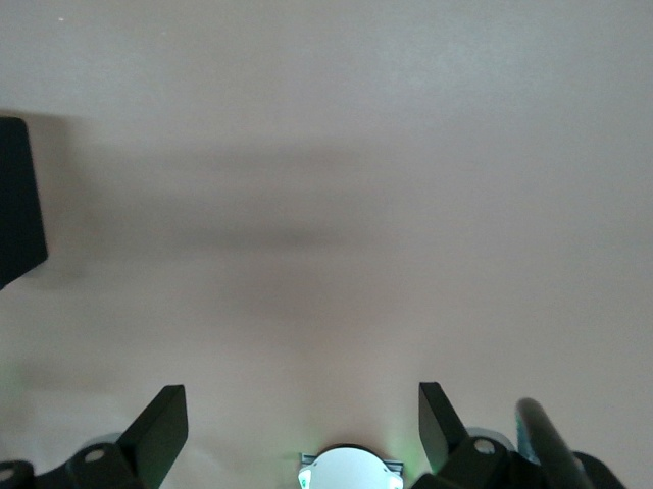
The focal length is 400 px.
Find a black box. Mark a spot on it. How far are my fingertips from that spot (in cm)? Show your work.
Where the fingertips would meet: pixel (303, 389), depth ≈ 16.4 cm
Black box: pixel (18, 204), depth ≈ 56.1 cm
Forward = object depth - fingertip depth = 56.1 - 16.4 = 39.7 cm
Right of the fingertips ≈ -43.4 cm
Down from the fingertips ≈ -12.0 cm
Total distance = √(forward² + right² + down²) = √(39.7² + (-43.4)² + (-12.0)²) = 60.0 cm
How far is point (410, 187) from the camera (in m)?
0.54
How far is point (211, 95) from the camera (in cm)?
52.4
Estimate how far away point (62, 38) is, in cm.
52.0
